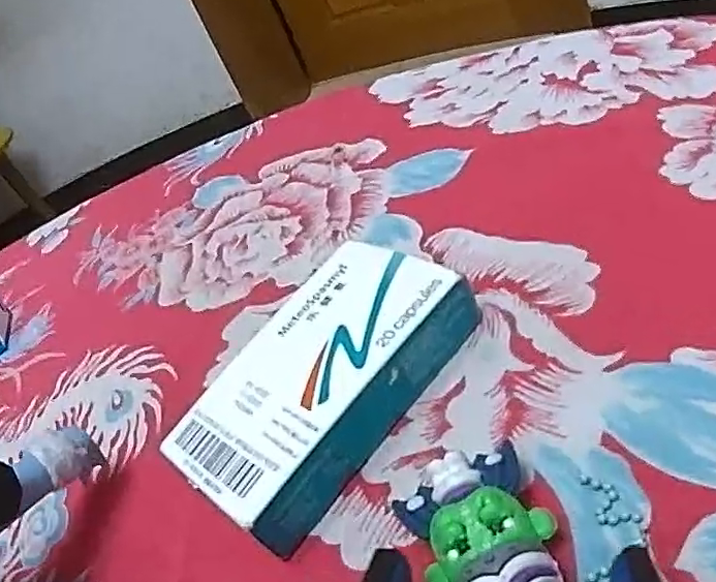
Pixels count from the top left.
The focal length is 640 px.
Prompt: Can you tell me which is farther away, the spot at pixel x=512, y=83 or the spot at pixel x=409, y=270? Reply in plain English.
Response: The spot at pixel x=512, y=83, I'd say.

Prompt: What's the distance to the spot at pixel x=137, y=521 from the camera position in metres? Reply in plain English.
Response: I'd say 0.186 m.

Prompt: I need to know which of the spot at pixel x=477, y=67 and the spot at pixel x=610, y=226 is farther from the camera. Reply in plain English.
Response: Looks like the spot at pixel x=477, y=67.

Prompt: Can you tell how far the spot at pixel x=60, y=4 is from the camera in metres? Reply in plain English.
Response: I'd estimate 1.637 m.

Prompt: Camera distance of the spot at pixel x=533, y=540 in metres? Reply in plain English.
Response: It's roughly 0.114 m from the lens.

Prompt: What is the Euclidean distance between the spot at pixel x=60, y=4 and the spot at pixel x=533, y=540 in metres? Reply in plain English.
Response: My estimate is 2.031 m.

